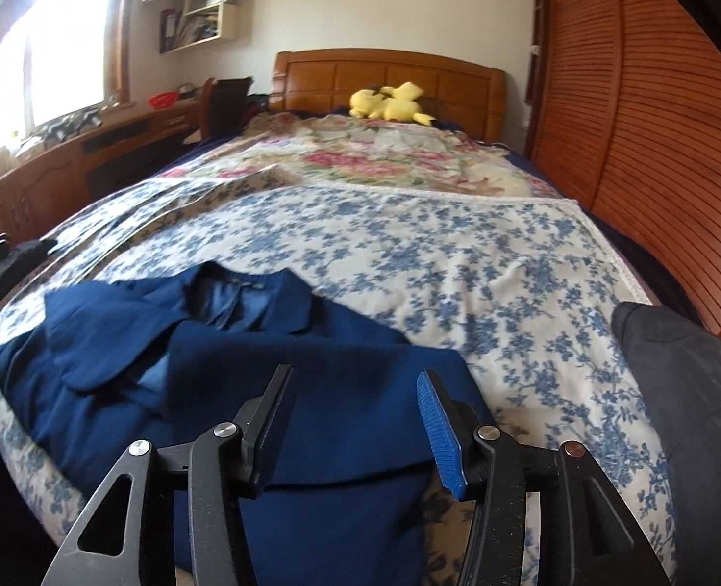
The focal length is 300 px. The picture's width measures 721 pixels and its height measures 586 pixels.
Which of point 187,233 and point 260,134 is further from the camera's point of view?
point 260,134

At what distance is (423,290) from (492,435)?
316 mm

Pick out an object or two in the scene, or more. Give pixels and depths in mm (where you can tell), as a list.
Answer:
- jacket (247, 362): 203 mm
- dark grey garment (682, 387)

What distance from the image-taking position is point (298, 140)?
116.7cm

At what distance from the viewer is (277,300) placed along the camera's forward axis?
31.7cm

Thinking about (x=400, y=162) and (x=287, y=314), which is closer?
(x=287, y=314)

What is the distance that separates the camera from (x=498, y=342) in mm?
312

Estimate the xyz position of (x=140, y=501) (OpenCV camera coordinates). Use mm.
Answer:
(-49, 47, 41)

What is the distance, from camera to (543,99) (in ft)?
3.462

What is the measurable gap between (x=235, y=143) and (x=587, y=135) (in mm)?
1405

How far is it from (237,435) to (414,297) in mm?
316

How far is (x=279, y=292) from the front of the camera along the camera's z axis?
32.2 centimetres

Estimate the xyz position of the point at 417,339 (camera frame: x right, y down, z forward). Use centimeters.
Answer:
(6.1, 4.9, 31.6)

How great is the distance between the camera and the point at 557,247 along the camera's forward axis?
470 millimetres

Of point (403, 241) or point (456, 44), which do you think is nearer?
point (403, 241)

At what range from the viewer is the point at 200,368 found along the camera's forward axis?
0.623 ft

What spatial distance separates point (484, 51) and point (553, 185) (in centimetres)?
110.2

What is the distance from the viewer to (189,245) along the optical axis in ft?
1.496
